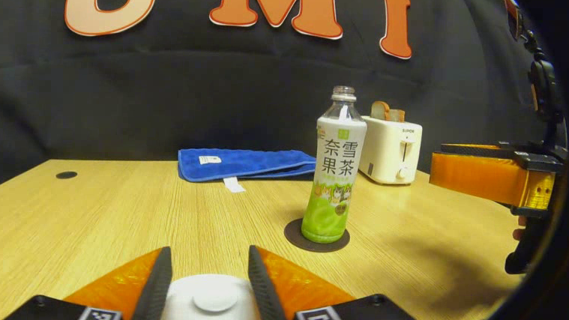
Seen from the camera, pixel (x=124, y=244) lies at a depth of 24.4 centimetres.
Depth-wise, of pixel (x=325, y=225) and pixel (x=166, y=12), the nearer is pixel (x=325, y=225).
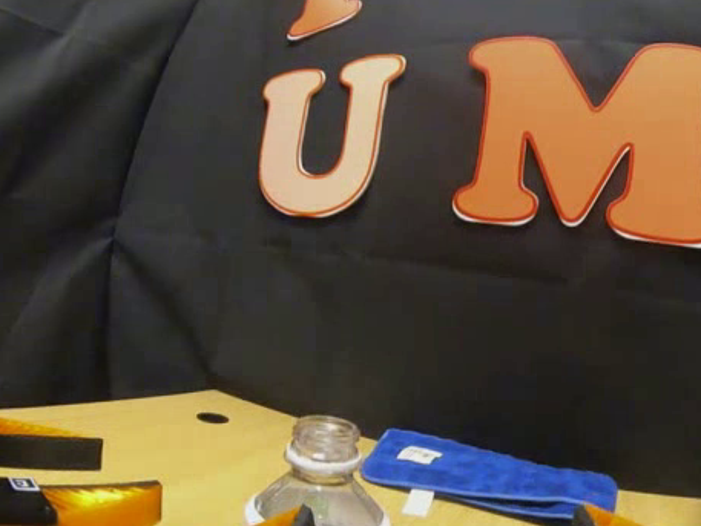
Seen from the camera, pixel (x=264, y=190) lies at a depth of 87.5 centimetres.
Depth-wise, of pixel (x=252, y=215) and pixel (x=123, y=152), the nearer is pixel (x=252, y=215).
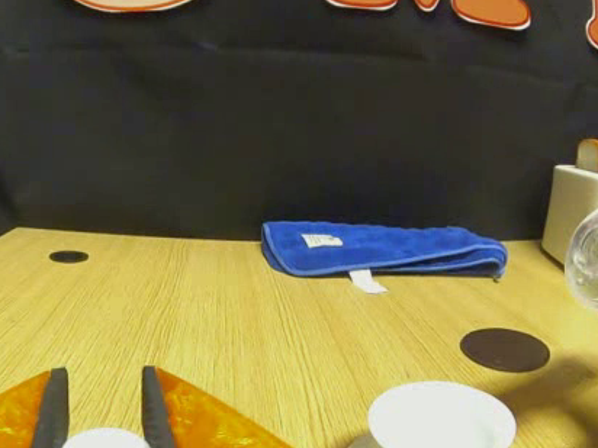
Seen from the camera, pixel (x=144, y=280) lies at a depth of 55.1 centimetres.
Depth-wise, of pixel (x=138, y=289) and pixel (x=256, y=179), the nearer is pixel (x=138, y=289).
